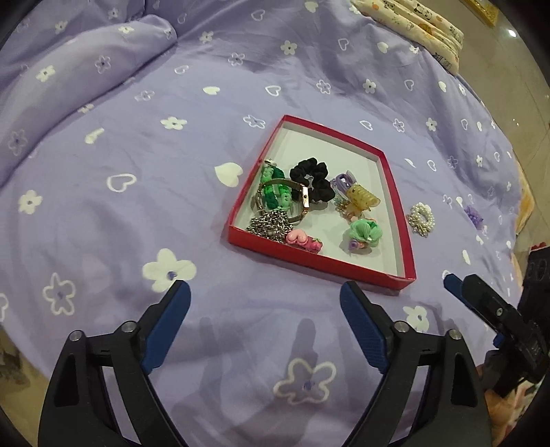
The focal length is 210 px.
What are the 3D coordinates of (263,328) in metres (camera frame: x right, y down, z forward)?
(-0.002, 0.070, 0.134)

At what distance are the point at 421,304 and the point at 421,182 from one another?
12.65 inches

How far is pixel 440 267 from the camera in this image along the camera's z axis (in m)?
0.250

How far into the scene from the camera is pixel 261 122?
0.354 metres

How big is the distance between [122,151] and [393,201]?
407 mm

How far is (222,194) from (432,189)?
0.474 meters

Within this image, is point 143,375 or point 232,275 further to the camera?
point 232,275

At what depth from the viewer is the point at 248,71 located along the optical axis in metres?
0.430

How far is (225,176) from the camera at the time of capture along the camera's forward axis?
0.256m

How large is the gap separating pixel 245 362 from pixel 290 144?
12.84 inches

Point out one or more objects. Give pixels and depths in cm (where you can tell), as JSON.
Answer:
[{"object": "folded purple duvet", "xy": [69, 78]}, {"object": "silver chain", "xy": [271, 225]}, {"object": "red-rimmed tray", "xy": [402, 219], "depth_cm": 25.0}, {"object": "green braided band", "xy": [273, 192]}, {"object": "gold watch", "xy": [303, 202], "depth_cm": 23.4}, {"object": "black scrunchie", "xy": [311, 179]}]

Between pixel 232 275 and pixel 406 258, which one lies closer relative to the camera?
pixel 232 275

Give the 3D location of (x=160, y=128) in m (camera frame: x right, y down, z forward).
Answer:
(-0.166, -0.155, 0.281)

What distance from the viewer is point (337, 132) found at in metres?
0.364

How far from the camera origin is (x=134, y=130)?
0.264 meters

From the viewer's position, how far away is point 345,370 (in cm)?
11.9

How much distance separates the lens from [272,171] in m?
0.277

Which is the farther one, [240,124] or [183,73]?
[183,73]
